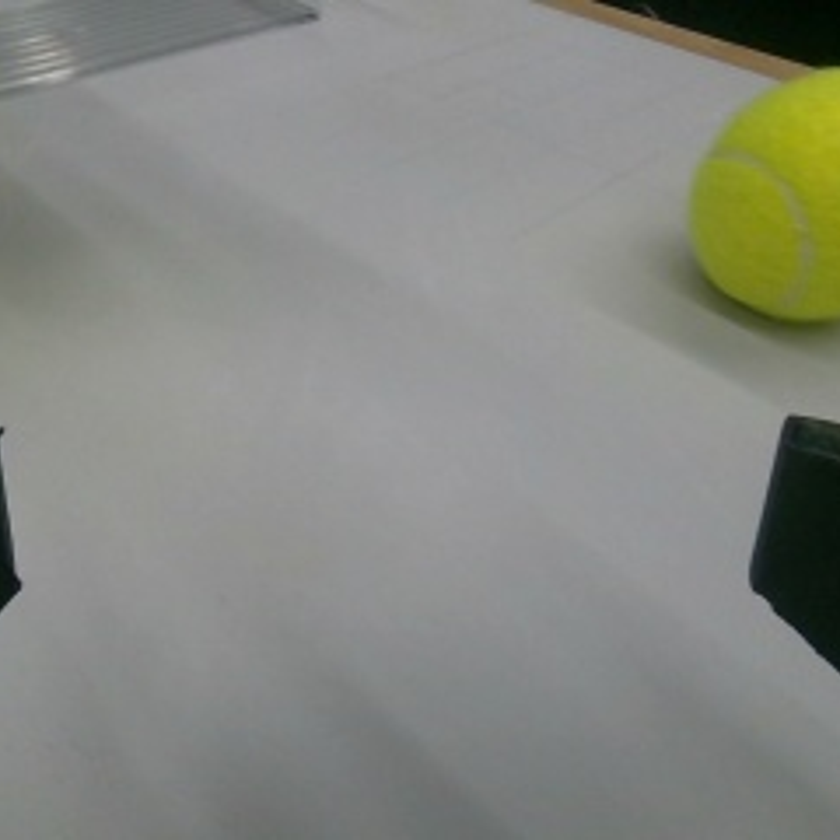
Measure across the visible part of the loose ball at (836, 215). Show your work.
Physical span ~ 6.4 cm
Edges: (836, 68), (836, 320)
Span in pixels = 320 - 68 = 252 px
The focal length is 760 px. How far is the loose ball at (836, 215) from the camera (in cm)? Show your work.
Distance = focal length * physical span / span in pixels = 760 * 6.4 / 252 = 19.3 cm
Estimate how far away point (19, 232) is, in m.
0.239
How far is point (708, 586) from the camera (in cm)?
15.6
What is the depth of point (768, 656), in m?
0.146
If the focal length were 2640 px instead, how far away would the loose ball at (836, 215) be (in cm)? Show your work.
Distance = focal length * physical span / span in pixels = 2640 * 6.4 / 252 = 67.0 cm
